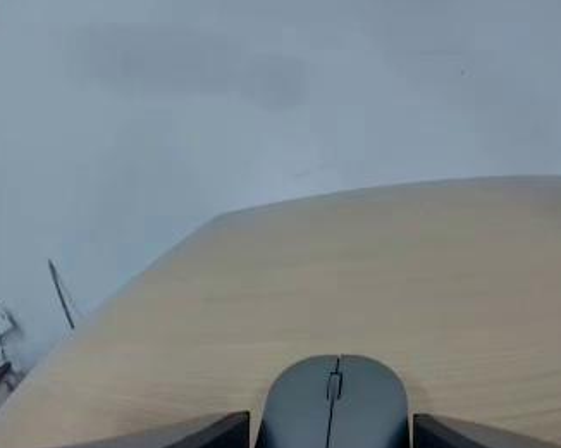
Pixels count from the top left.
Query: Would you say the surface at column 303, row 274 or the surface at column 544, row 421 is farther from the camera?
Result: That would be the surface at column 303, row 274.
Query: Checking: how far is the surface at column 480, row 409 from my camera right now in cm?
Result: Close to 9.4 centimeters.
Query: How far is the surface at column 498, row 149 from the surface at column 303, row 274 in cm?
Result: I'd say 58.1 centimeters.
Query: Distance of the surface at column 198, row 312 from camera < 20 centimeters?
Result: nope
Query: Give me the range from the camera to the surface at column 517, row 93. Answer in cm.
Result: About 45.1 centimeters.
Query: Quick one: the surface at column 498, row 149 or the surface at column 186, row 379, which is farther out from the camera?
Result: It's the surface at column 498, row 149.
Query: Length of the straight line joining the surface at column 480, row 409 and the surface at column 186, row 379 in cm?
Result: They're about 21.7 centimeters apart.
